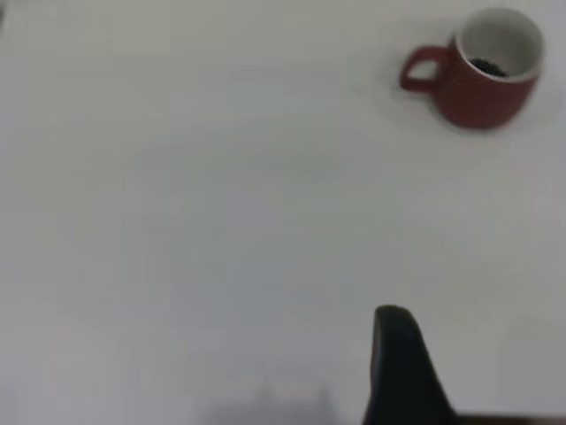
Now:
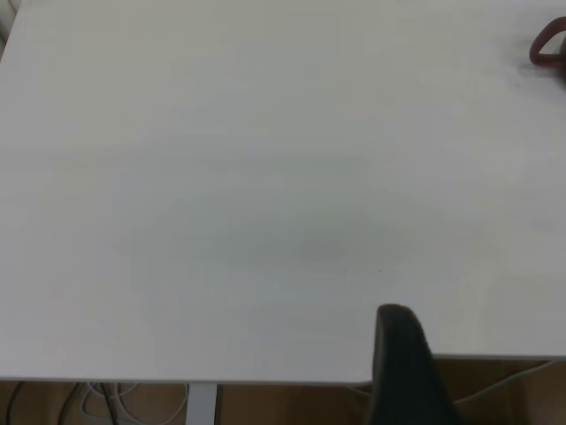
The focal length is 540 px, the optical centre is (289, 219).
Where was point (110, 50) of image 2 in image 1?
[110, 62]
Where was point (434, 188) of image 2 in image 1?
[449, 229]
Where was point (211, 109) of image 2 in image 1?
[217, 134]
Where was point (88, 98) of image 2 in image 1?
[88, 120]
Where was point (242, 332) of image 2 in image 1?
[250, 383]
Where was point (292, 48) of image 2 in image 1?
[303, 63]
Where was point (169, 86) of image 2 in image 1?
[173, 106]
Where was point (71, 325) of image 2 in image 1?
[80, 371]
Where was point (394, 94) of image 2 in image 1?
[411, 120]
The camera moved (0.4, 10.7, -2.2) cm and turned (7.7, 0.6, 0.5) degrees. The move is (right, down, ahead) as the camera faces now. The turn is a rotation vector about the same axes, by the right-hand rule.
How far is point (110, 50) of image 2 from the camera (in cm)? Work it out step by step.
Match in image 1: (110, 62)
Lens distortion: small
Without the rotation = (110, 62) rotated by (-7.7, -0.6, -0.5) degrees = (108, 139)
Parallax in y = 139 - 50 = 89 px
Pixels from centre = 139 - 219 = -80 px
Depth = (focal length × move down - pixels from centre × move ahead) / parallax = (540 × 10.7 - (-80) × (-2.2)) / 89 = (5778 - 176) / 89 = 5602 / 89 = 62.9 cm
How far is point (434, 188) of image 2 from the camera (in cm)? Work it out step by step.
Match in image 1: (449, 229)
Lens distortion: small
Without the rotation = (449, 229) rotated by (-7.7, -0.6, -0.5) degrees = (445, 301)
Parallax in y = 301 - 188 = 113 px
Pixels from centre = 301 - 219 = 82 px
Depth = (focal length × move down - pixels from centre × move ahead) / parallax = (540 × 10.7 - 82 × (-2.2)) / 113 = (5778 - (-180.4)) / 113 = 5958.4 / 113 = 52.7 cm
